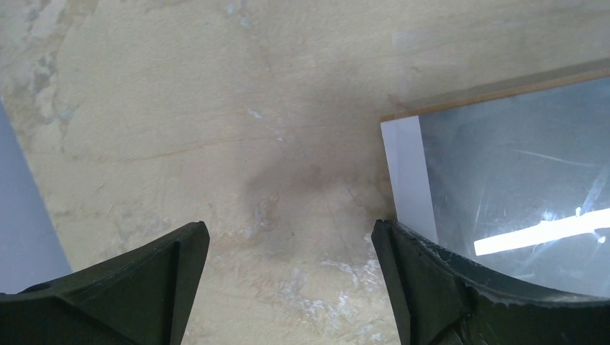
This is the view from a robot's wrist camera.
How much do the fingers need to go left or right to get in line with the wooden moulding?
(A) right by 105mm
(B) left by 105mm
(A) right by 105mm
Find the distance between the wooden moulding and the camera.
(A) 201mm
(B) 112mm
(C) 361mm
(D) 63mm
(B) 112mm
